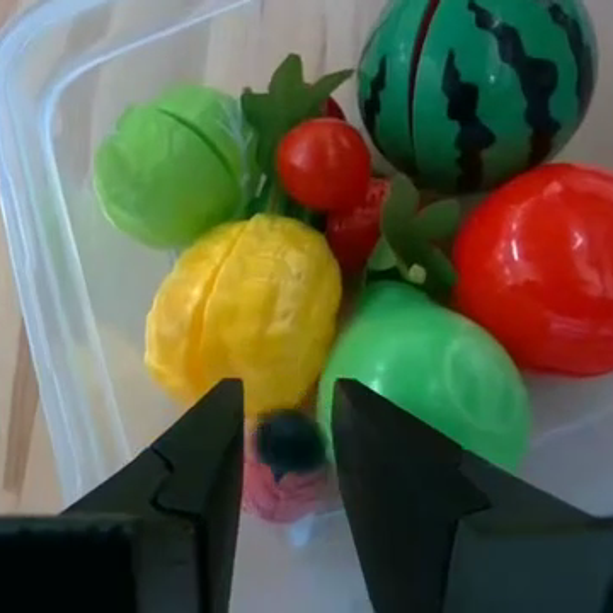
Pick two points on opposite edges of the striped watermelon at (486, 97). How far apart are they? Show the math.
Physical size ≈ 5.8 cm
Edge pixels: (356, 97), (590, 97)
Apparent size = 590 - 356 = 234 px
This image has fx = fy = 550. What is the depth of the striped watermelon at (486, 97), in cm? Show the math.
Distance = focal length * physical size / apparent size = 550 * 5.8 / 234 = 13.6 cm
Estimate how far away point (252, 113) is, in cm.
15.3
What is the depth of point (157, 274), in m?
0.188
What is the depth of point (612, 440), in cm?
15.2
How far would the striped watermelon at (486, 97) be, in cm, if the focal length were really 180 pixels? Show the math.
Distance = focal length * physical size / apparent size = 180 * 5.8 / 234 = 4.5 cm
